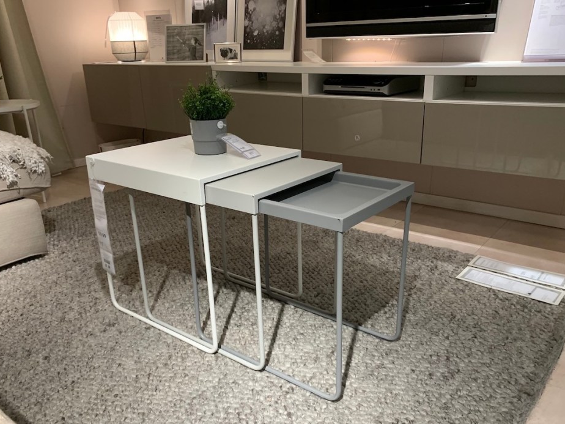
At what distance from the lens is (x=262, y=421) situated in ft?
4.00

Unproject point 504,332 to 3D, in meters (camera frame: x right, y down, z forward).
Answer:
(0.71, 0.39, 1.56)

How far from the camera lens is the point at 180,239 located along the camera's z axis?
2.36m

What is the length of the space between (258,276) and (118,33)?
2.93 meters

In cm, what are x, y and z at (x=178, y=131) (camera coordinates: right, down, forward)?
(-70, -54, 322)

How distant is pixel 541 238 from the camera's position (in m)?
2.29

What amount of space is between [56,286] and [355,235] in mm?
1352

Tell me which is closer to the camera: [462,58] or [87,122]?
[462,58]

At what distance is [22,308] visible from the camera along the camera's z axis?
177cm

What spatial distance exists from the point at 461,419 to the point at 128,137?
143 inches

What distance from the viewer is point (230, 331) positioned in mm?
1607

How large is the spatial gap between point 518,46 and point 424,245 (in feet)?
3.35

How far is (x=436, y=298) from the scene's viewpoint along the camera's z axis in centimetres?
177

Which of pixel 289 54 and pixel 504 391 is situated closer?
pixel 504 391

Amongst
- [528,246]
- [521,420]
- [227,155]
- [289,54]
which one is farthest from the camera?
[289,54]

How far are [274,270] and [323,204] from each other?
0.79 metres

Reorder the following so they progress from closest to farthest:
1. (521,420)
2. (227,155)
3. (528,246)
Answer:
(521,420) < (227,155) < (528,246)

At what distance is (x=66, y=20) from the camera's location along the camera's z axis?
3579 millimetres

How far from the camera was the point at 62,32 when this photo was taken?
358 cm

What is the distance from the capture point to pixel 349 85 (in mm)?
2440

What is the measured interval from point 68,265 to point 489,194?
6.92 feet

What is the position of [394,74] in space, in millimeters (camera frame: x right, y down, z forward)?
(550, -676, 2385)

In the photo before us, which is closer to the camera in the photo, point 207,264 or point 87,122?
point 207,264
